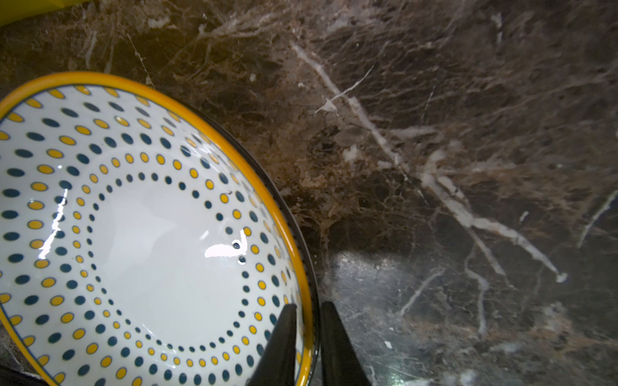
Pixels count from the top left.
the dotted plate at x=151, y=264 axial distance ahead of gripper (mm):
45
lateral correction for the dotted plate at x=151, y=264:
left
